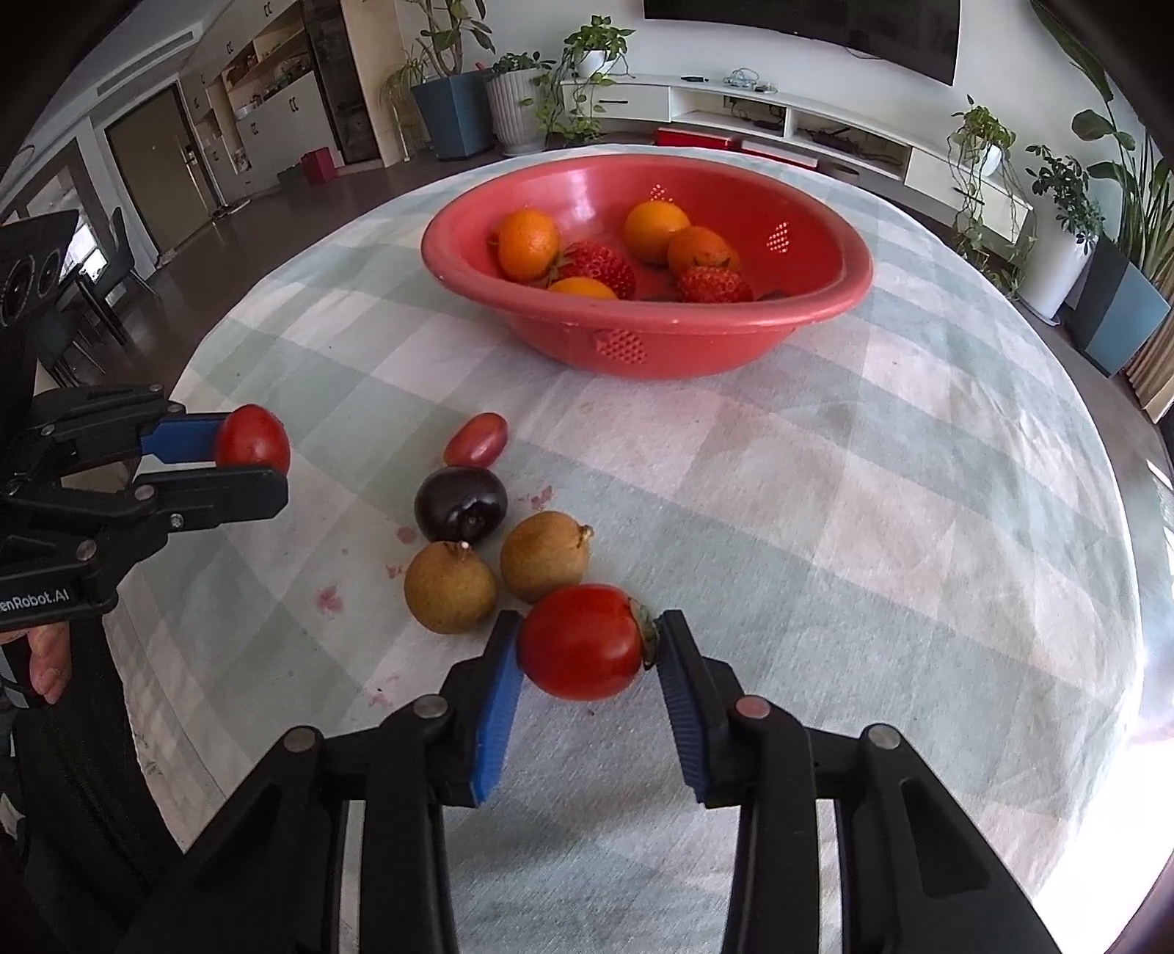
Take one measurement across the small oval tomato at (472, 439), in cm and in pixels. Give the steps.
Physical span ≈ 2.1 cm
Opposite edges: (451, 438), (507, 441)
Apparent span = √((507 - 451)² + (441 - 438)²) = 56 px
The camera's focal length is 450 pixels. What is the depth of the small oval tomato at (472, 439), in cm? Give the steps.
Distance from the camera = focal length × physical span / apparent span = 450 × 2.1 / 56 = 16.9 cm
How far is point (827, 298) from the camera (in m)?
0.118
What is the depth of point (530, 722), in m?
0.119
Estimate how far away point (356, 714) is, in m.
0.120
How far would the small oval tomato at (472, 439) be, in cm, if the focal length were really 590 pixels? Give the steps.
Distance from the camera = focal length × physical span / apparent span = 590 × 2.1 / 56 = 22.1 cm
